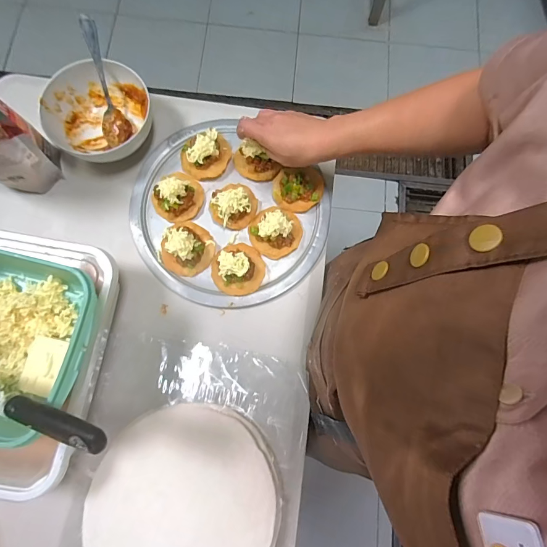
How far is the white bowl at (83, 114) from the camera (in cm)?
54.8
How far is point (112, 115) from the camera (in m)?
0.53
